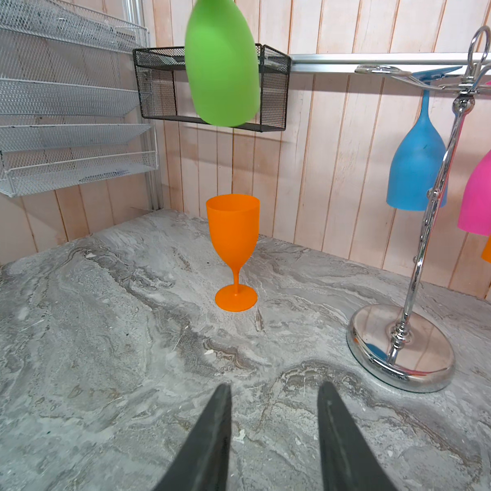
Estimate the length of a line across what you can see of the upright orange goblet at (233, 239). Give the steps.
True size ≈ 18.6 cm
Endpoints: (233, 194), (233, 311)
Size in pixels = 311 − 194 = 117 px
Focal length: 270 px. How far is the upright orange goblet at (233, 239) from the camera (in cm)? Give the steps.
Distance from the camera = focal length × true size / size in pixels = 270 × 18.6 / 117 = 42.9 cm
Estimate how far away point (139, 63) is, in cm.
59.6
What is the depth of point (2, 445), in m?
0.268
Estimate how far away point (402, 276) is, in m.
0.592
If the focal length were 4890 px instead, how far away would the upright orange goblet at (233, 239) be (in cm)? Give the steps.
Distance from the camera = focal length × true size / size in pixels = 4890 × 18.6 / 117 = 777.4 cm
